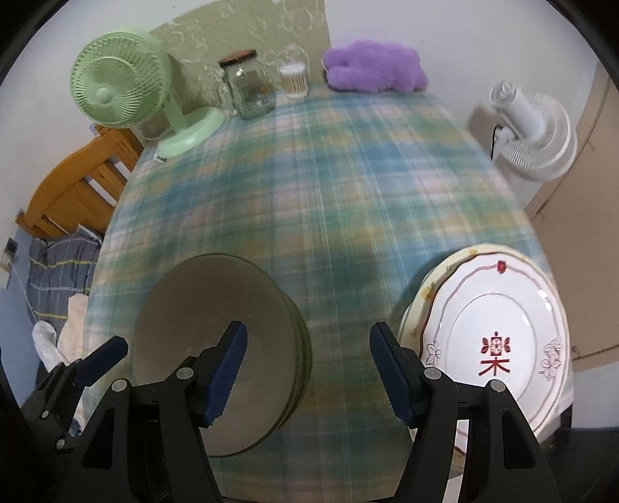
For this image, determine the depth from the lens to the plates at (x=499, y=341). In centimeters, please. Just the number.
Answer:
15.8
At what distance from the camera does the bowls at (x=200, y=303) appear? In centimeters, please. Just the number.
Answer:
13.9
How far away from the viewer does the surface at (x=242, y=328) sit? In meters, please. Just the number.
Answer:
0.108
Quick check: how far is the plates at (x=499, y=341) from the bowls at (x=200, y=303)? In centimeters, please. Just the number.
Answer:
24.9
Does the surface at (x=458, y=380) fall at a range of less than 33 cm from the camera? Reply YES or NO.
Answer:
YES
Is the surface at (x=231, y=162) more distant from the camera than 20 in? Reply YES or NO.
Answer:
NO
